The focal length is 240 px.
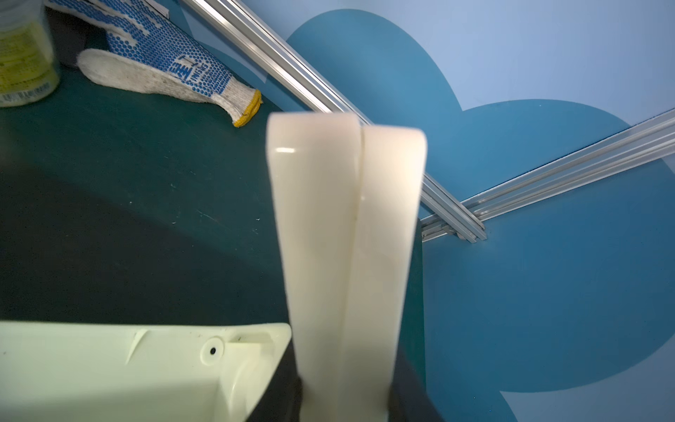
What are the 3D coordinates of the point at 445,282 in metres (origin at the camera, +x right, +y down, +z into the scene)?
(0.197, 0.138, 0.428)

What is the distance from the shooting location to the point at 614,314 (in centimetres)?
26.8

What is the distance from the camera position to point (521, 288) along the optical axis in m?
0.34

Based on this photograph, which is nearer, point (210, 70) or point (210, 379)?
point (210, 379)

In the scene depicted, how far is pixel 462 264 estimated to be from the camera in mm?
427

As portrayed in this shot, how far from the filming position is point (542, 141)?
361 mm

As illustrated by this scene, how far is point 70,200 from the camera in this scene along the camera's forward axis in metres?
0.19

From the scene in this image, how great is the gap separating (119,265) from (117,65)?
18.1cm

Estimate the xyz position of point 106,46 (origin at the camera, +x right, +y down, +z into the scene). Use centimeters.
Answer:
(-23.9, -14.9, 24.4)

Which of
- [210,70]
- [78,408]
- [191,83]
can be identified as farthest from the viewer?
[210,70]

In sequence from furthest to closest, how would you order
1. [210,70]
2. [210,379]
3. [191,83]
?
[210,70] > [191,83] > [210,379]

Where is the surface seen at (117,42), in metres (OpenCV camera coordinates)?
(-0.224, -0.150, 0.240)

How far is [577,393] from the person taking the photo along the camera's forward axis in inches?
10.07

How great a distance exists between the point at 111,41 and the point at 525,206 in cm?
60.7

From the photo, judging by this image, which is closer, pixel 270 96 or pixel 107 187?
pixel 107 187

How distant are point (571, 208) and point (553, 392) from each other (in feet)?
0.79

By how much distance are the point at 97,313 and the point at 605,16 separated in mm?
535

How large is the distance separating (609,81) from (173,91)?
0.52m

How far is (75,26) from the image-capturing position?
0.23m

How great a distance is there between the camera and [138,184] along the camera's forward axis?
0.22m

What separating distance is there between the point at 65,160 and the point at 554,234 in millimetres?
583

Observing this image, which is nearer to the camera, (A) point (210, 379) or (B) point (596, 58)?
(A) point (210, 379)

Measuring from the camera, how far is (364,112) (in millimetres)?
379
